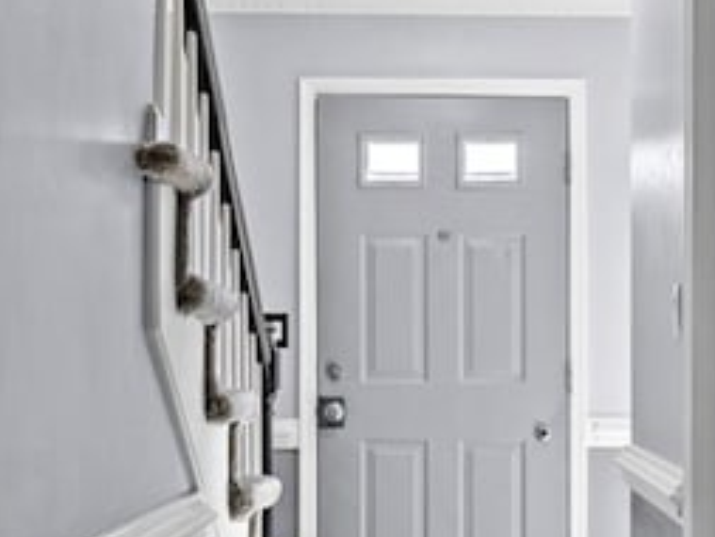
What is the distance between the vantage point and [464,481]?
188 inches

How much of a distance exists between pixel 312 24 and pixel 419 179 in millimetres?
703

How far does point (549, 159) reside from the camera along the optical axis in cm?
486

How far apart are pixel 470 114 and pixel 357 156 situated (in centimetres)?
45

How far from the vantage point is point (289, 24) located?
4.95 meters

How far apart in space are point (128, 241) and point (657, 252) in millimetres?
1369

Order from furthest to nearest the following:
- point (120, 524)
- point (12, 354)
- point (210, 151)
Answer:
point (210, 151), point (120, 524), point (12, 354)

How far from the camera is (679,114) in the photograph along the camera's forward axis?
2.58 meters

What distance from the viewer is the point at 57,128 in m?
1.60

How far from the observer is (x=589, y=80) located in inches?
191

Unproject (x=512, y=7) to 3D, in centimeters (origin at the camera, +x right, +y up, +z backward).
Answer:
(58, 97, -485)

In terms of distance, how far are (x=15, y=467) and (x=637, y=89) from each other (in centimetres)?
210

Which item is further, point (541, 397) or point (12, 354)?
point (541, 397)

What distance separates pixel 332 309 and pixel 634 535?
6.28 ft

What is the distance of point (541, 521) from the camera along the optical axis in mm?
4755

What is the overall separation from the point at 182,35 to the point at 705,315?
1.08 meters

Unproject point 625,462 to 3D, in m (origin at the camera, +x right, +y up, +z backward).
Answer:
(0.65, -0.47, -3.08)

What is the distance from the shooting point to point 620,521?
474 cm

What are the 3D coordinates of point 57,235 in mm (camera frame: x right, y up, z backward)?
(-352, 36, -1583)

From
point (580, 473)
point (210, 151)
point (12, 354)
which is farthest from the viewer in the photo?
point (580, 473)

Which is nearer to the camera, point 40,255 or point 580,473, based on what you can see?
point 40,255

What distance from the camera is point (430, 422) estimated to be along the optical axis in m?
4.80
